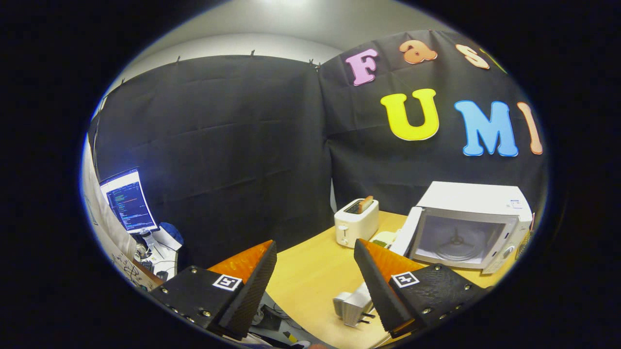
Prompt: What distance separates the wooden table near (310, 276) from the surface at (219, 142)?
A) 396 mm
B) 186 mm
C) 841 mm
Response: C) 841 mm

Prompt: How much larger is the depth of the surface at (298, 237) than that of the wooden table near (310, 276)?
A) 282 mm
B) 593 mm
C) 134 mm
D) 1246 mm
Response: B) 593 mm

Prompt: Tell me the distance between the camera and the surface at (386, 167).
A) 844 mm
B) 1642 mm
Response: A) 844 mm

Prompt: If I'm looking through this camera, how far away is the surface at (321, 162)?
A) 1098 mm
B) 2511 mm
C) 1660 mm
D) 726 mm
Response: A) 1098 mm

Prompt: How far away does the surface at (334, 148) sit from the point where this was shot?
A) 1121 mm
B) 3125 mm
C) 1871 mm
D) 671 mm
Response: A) 1121 mm

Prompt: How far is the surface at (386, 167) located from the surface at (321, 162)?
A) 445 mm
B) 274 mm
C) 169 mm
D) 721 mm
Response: A) 445 mm

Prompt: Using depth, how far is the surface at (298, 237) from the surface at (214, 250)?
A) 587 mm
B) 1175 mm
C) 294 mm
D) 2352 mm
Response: A) 587 mm

